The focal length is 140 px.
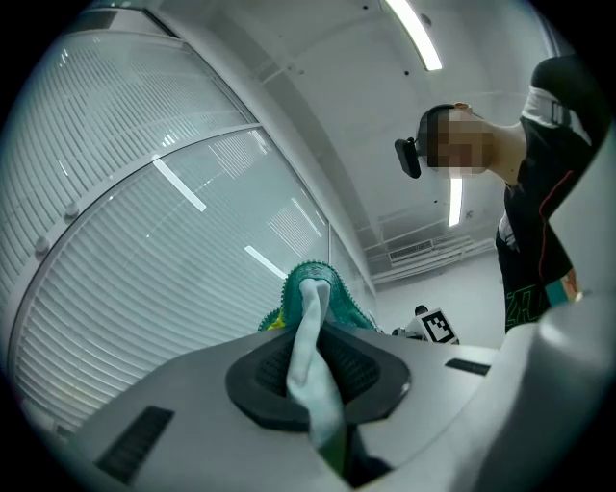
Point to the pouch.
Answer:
[295,294]

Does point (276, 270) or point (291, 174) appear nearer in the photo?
point (276, 270)

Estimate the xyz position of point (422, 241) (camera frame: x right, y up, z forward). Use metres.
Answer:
(2.355, 0.136, 2.594)

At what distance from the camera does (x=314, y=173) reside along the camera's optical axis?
1584 millimetres

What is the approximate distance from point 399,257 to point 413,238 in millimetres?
503

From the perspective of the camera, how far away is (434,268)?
7.862 ft

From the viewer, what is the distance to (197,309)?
0.314 metres

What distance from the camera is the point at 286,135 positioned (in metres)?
1.220

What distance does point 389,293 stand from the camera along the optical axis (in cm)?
276.7

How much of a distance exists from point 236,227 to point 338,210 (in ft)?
5.618

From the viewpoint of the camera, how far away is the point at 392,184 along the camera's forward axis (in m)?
2.015

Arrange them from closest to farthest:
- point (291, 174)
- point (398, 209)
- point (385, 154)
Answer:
point (291, 174), point (385, 154), point (398, 209)

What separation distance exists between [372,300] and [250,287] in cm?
253.5

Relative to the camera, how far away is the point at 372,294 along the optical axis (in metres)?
2.494

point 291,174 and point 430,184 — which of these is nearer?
point 291,174

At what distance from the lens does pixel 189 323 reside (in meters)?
0.281

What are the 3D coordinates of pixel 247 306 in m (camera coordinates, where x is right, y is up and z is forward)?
(-0.208, -0.197, 0.451)

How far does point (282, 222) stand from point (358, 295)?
1378mm
